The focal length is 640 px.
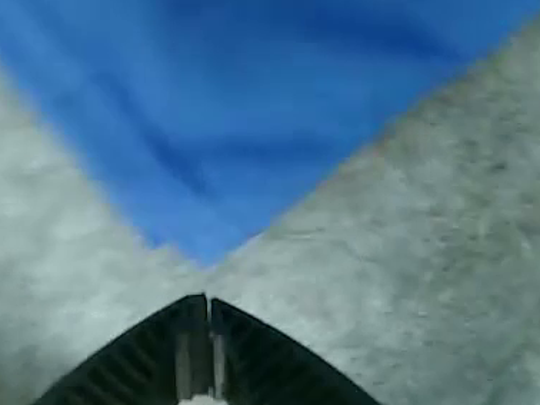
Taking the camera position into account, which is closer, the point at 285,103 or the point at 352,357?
the point at 285,103

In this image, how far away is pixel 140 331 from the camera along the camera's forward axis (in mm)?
116

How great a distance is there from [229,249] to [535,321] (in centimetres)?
10.0

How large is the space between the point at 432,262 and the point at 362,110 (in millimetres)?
53

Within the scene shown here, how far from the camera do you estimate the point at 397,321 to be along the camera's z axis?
0.208 meters

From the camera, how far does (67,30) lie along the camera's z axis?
0.567ft

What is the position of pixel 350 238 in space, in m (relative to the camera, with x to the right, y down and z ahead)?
(0.025, 0.011, 0.197)

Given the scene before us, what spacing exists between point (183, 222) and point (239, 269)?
0.076 feet

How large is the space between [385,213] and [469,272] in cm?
3.4

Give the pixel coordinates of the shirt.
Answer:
(262, 33)

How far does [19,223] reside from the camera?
0.191 m

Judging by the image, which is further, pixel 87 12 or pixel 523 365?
pixel 523 365

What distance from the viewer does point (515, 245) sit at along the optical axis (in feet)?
0.655

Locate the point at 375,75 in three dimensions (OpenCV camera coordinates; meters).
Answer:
(0.029, -0.035, 0.180)

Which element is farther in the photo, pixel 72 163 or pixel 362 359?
pixel 362 359

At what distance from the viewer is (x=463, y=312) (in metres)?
0.208

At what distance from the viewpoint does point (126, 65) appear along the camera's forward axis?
176 millimetres

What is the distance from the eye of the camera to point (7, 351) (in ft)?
0.678
